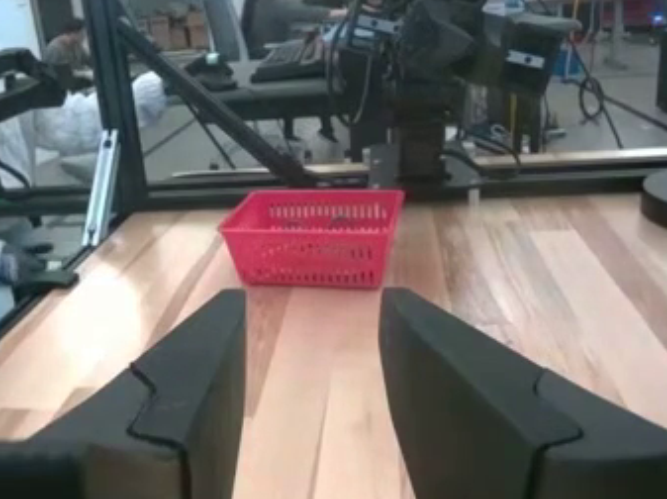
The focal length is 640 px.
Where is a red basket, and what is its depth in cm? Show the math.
Pixel: (305, 236)
Opposite edges: (226, 238), (392, 238)
Size in pixels = 392 − 226 = 166 px
Physical size ≈ 14.2 cm
Depth = focal length × physical size / size in pixels = 640 × 14.2 / 166 = 54.7 cm
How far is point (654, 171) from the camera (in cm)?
70.7
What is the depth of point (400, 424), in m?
0.10
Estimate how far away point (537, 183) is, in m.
0.73
